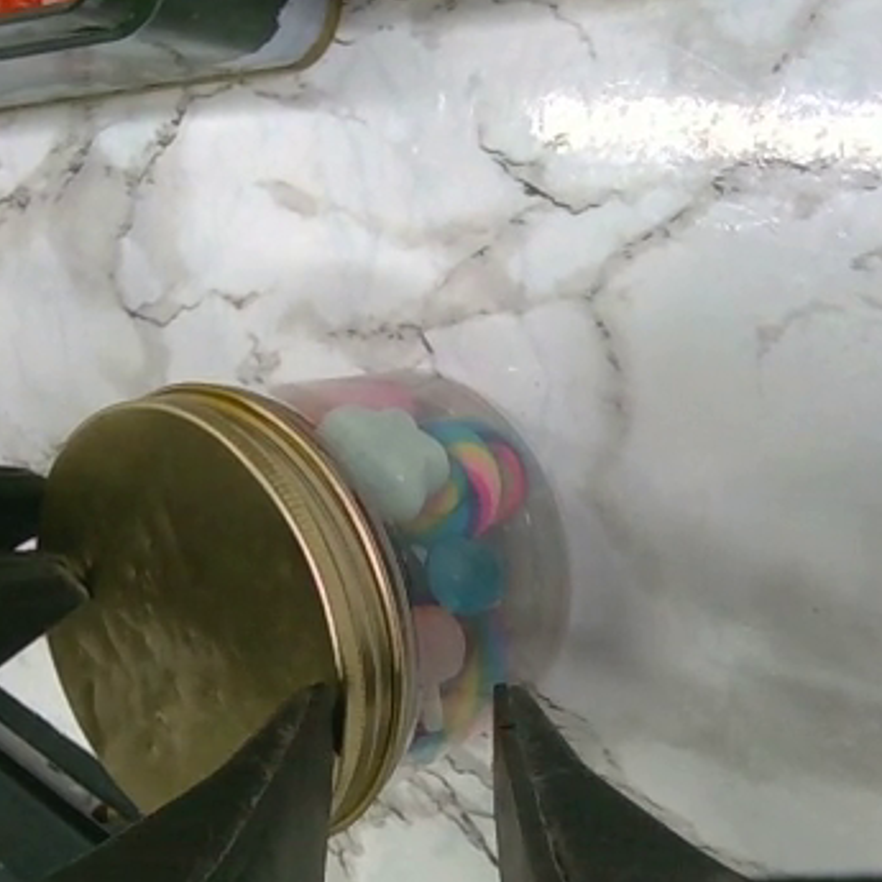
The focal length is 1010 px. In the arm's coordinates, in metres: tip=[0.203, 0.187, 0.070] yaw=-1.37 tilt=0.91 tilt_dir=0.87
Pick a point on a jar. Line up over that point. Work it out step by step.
Jar: pixel (354, 535)
Going straight down, the gripper lands at: (615, 631)
Error right in the image: about -0.012 m
Error up in the image: about 0.025 m
Image right, in the arm's axes = (cos(yaw), sin(yaw)) = (cos(-1.37), sin(-1.37)) = (0.199, -0.980)
Image up, in the arm's axes = (-sin(yaw), cos(yaw)) = (0.980, 0.199)
Move = error right * image right + error up * image up = -0.012 * (0.199, -0.980) + 0.025 * (0.980, 0.199) = (0.022, 0.017) m
Target = tip + move = (0.203, 0.187) + (0.022, 0.017) = (0.225, 0.204) m
Length of the move = sqrt(0.022^2 + 0.017^2) = 0.028 m
Lined up before moving (within 0.02 m)? 0.028 >= 0.02, so no
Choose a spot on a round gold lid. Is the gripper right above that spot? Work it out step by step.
Round gold lid: pixel (228, 561)
Going straight down, the gripper lands at: (615, 631)
Error right in the image: about -0.032 m
Error up in the image: about 0.021 m
Image right, in the arm's axes = (cos(yaw), sin(yaw)) = (cos(-1.37), sin(-1.37)) = (0.199, -0.980)
Image up, in the arm's axes = (-sin(yaw), cos(yaw)) = (0.980, 0.199)
Move = error right * image right + error up * image up = -0.032 * (0.199, -0.980) + 0.021 * (0.980, 0.199) = (0.014, 0.036) m
Target = tip + move = (0.203, 0.187) + (0.014, 0.036) = (0.217, 0.223) m
Length of the move = sqrt(0.014^2 + 0.036^2) = 0.039 m
Lined up (within 0.02 m)? 0.039 >= 0.02, so no
